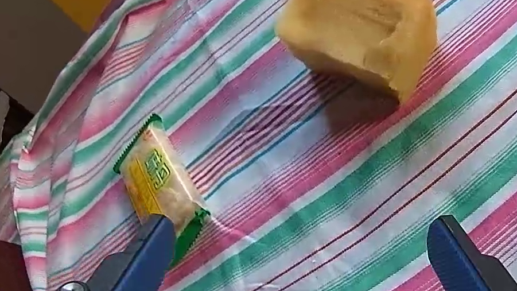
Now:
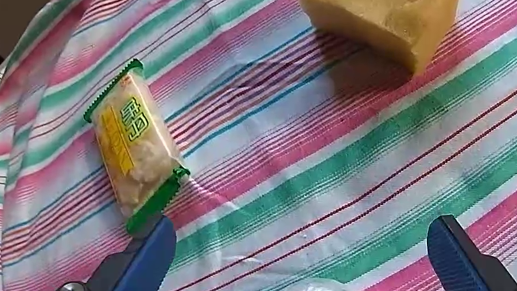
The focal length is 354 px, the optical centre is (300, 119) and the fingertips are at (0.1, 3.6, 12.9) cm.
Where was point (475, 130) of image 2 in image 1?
[461, 148]
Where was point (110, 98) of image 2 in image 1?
[135, 151]
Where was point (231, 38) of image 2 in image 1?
[238, 86]
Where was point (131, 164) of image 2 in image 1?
[158, 210]
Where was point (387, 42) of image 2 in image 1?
[369, 78]
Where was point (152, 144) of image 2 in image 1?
[175, 191]
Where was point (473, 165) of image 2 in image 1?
[461, 182]
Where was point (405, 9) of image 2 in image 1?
[380, 47]
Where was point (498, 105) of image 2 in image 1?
[482, 122]
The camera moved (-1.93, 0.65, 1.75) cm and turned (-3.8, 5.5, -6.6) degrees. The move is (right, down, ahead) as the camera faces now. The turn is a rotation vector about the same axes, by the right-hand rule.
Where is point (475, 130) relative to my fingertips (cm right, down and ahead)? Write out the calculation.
Match in image 1: (461, 148)
Lens distortion: large, but it mostly cancels out here
With the camera's turn undone = (461, 148) rotated by (3.8, -5.5, 6.6) degrees = (418, 139)
Disparity in x = 418 - 475 = -57 px
Pixels from centre = 418 - 300 = 118 px
Depth = (focal length × move right - pixels from centre × move ahead) / disparity = (354 × (-1.93) - 118 × 1.75) / (-57) = (-683.22 - 206.5) / (-57) = -889.72 / (-57) = 15.6 cm
Right of the camera ≈ 8.5 cm
Down from the camera ≈ 0.5 cm
From the fingertips = (right, down, depth) - fingertips = (8.5, 0.5, 15.6) - (0.1, 3.6, 12.9) = (8.4, -3.1, 2.7) cm
Between the fingers? no
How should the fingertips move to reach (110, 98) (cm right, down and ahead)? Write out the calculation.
Match in image 1: (135, 151)
Lens distortion: too large to triangulate
Depth by eye ≈ 21.6 cm
Right of the camera ≈ -13.0 cm
Down from the camera ≈ -1.4 cm
From the fingertips = (right, down, depth) - fingertips = (-13.0, -1.4, 21.6) - (0.1, 3.6, 12.9) = (-13.1, -5.0, 8.7) cm
Between the fingers? no
